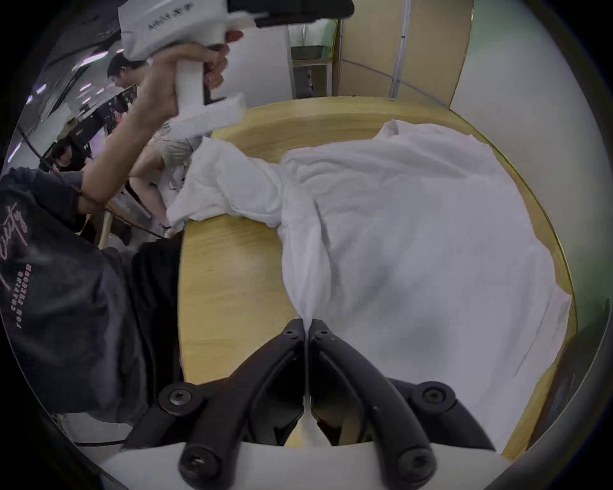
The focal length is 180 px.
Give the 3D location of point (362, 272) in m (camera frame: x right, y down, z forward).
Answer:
(0.049, 0.024, 0.152)

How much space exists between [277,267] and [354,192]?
4.54 inches

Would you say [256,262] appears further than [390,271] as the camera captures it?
Yes

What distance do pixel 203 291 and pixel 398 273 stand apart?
190mm

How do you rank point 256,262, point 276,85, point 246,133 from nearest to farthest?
point 256,262
point 246,133
point 276,85

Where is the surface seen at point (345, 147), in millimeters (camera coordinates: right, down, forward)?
(50, -126, 209)

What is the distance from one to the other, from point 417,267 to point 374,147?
0.158 m

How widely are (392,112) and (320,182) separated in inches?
13.77

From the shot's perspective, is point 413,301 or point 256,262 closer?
point 413,301

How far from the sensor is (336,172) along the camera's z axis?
0.676 ft

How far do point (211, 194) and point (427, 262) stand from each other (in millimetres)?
252

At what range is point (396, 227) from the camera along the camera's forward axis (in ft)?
0.549

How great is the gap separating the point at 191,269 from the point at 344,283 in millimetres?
161

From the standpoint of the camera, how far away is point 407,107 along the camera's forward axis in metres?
0.369

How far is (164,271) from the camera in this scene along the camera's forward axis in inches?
10.31

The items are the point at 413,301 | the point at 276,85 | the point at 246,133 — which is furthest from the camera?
the point at 276,85

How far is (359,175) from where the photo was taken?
204 millimetres

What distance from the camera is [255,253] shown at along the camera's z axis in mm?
177

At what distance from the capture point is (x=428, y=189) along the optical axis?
0.189m

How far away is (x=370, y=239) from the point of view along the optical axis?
16.3cm

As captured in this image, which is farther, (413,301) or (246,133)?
(246,133)

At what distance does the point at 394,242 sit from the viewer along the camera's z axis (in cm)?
16.0

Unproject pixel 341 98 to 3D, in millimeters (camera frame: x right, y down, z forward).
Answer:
(94, -396, 380)
